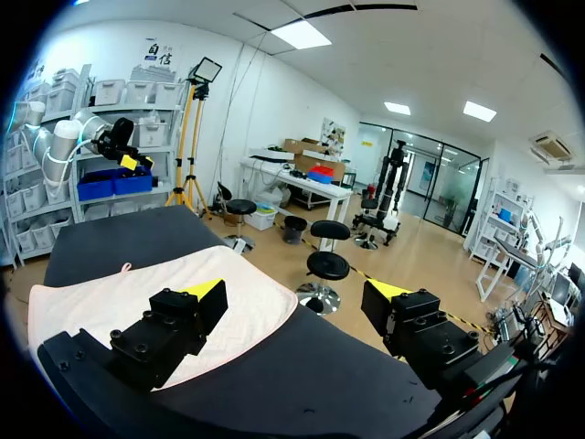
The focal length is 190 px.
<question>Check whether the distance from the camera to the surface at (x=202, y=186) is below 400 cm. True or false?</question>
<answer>true</answer>
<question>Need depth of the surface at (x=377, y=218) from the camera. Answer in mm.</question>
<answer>Somewhere near 2598 mm.</answer>
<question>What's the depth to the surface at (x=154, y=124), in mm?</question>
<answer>Looks like 1292 mm.</answer>
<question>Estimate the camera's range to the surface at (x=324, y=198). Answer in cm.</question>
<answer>It's about 337.5 cm away.</answer>
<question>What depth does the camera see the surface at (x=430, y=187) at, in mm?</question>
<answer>The surface at (x=430, y=187) sits about 3623 mm away.</answer>
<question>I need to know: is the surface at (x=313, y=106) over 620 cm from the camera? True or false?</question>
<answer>false</answer>
